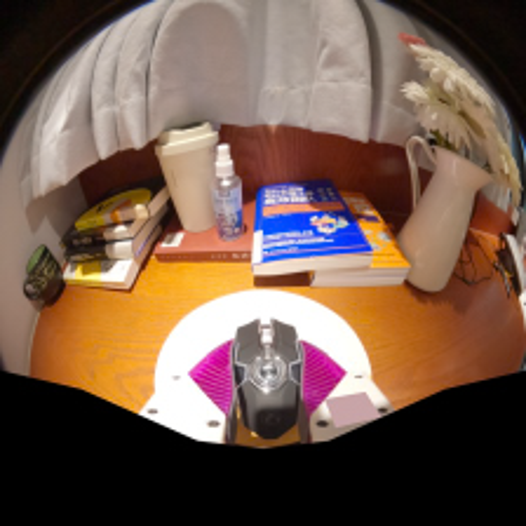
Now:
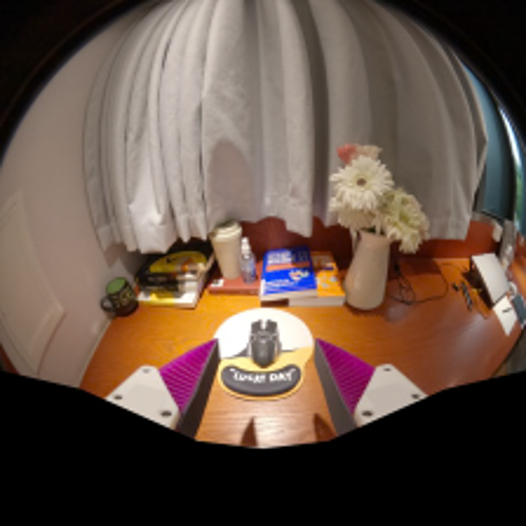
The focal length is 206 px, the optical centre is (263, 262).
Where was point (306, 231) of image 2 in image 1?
[360, 128]
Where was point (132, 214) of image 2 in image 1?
[42, 137]
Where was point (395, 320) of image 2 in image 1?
[463, 309]
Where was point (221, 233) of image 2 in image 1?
[176, 137]
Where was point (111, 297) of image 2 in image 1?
[30, 277]
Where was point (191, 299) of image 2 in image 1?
[124, 273]
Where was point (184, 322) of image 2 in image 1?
[112, 319]
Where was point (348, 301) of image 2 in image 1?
[410, 277]
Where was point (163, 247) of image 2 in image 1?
[62, 174]
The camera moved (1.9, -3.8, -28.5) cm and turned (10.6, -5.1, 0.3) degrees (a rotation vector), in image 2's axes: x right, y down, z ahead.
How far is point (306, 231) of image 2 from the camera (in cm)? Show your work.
Same point in image 1: (360, 128)
Lens distortion: too large to triangulate
Depth by eye ≈ 46.0 cm
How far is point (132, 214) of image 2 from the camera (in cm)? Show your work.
Same point in image 1: (42, 137)
Lens distortion: too large to triangulate
Depth by eye ≈ 41.3 cm
